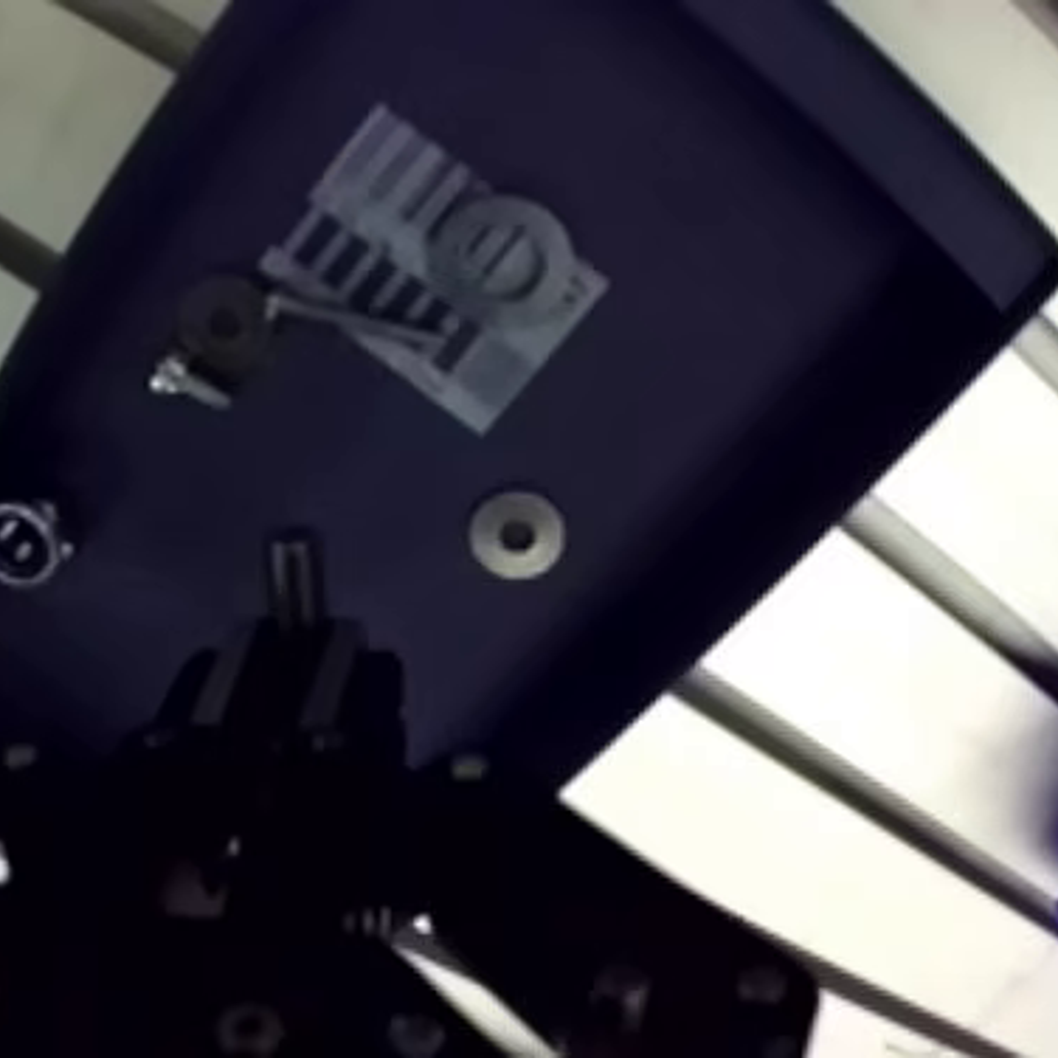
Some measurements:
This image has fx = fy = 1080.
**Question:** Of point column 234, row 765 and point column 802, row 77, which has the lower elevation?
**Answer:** Point column 802, row 77.

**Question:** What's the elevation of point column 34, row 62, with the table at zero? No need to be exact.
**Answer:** 0 in.

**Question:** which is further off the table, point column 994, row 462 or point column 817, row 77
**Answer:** Point column 817, row 77.

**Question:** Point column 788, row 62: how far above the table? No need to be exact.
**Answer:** 1 in.

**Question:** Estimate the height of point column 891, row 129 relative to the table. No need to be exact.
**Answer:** 1 in.

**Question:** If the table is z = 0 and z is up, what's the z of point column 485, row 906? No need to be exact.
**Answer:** 4 in.

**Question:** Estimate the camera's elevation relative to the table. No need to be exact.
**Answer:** 7 in.

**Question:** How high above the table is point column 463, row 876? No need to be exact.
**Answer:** 4 in.

